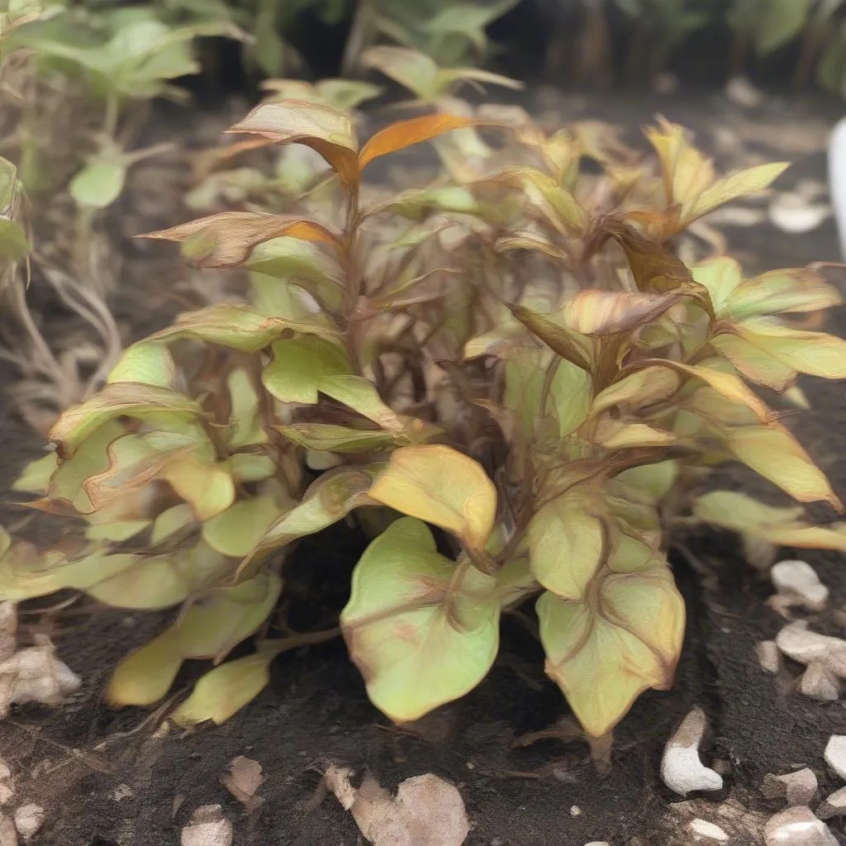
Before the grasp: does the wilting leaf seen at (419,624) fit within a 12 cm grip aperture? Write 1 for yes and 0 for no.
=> 1
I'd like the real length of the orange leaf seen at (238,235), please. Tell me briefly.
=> I'd say 7 cm.
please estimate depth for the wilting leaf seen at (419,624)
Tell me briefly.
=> The depth is 48 cm.
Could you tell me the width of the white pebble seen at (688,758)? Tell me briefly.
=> 2 cm, roughly.
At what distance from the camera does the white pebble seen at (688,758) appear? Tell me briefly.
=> Roughly 51 cm.
